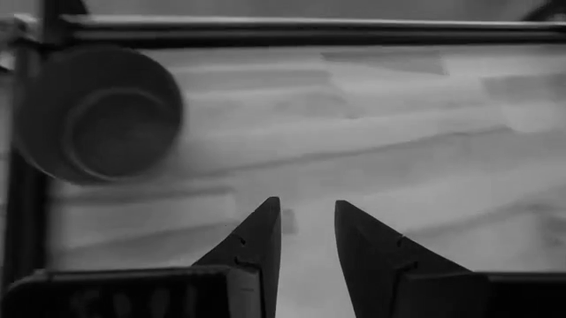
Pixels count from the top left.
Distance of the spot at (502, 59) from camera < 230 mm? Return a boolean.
False
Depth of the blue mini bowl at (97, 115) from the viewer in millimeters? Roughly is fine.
Roughly 261 mm
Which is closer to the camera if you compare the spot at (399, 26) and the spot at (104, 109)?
The spot at (104, 109)
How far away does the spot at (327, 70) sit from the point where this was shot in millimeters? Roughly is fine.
Roughly 337 mm
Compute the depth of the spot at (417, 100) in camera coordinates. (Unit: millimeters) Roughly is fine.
Roughly 354 mm
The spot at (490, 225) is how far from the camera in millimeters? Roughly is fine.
Roughly 324 mm
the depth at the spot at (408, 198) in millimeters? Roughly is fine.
Roughly 310 mm
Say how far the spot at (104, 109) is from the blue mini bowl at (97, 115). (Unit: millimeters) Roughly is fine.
Roughly 8 mm
